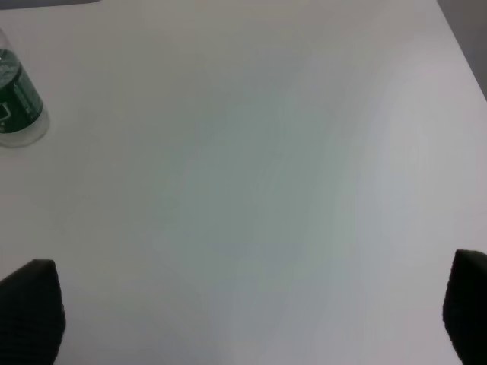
Query: Where's the bottle relative to the claw, left or right?
Result: left
Query: How far should the end effector advance along its axis to be level with the bottle in inches? Leave out the unit.
Result: 10.2
